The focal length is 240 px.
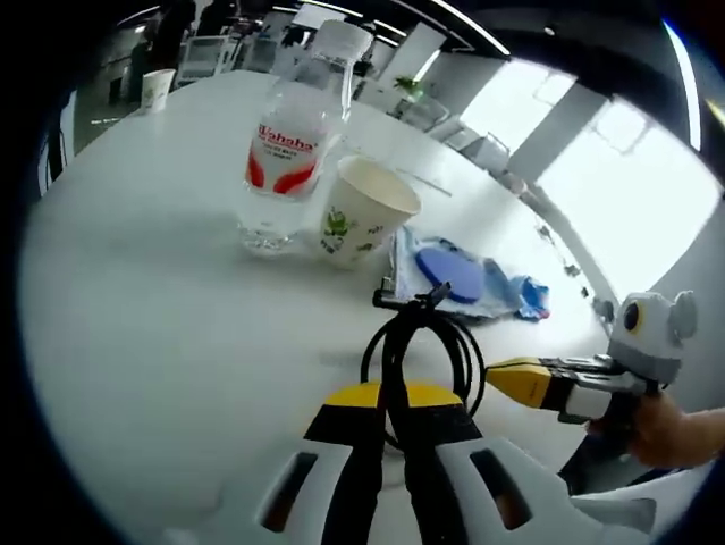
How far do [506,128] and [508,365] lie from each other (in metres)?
3.881

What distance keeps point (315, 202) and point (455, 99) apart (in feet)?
17.308

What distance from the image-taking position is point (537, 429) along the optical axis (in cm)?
18.7

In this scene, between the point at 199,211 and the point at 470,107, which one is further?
the point at 470,107

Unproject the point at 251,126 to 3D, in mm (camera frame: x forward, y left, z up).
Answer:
(322, 195, 246)

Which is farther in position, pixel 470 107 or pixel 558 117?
pixel 470 107

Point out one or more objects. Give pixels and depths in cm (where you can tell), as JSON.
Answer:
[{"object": "water bottle", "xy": [288, 148]}, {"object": "white table", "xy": [146, 307]}, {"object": "paper cup", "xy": [362, 210], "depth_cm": 16.5}, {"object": "coiled black cable", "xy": [421, 341]}, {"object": "blue packet", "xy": [453, 273], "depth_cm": 27.5}]

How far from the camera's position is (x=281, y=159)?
124mm

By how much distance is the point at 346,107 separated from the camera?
0.119 m

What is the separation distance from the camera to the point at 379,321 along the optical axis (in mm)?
199

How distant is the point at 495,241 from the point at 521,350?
0.889 feet

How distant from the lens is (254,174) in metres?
0.132

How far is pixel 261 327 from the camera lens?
0.500 feet

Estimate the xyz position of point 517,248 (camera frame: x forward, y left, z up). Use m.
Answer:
(0.528, -0.400, 0.067)

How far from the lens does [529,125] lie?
7.410 ft

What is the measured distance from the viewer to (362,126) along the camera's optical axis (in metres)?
0.554

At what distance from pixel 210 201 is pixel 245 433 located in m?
0.202

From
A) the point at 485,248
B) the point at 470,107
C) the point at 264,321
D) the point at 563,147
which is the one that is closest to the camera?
the point at 264,321
